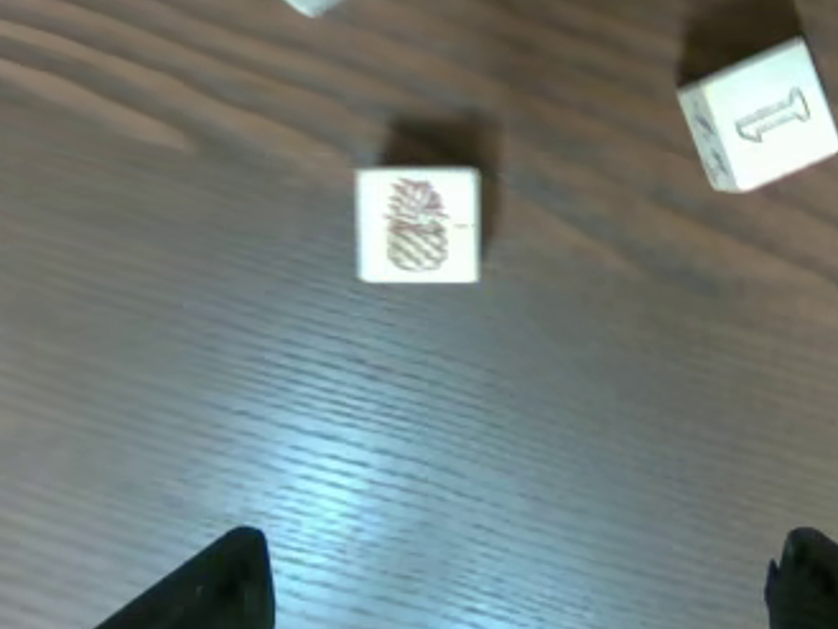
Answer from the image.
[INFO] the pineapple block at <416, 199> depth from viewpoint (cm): 21.3
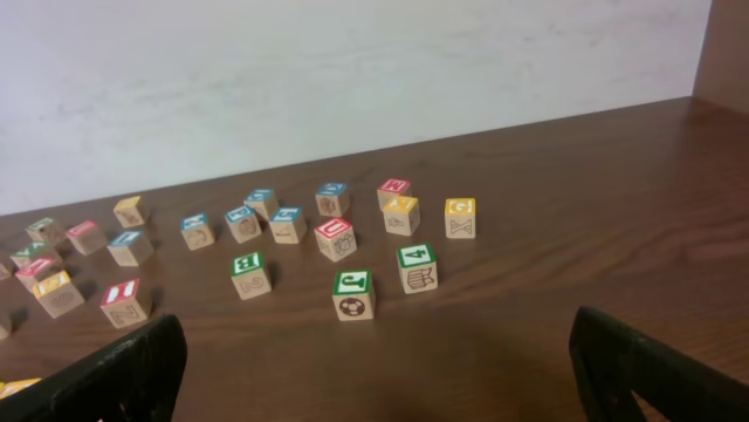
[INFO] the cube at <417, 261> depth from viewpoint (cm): 32.3
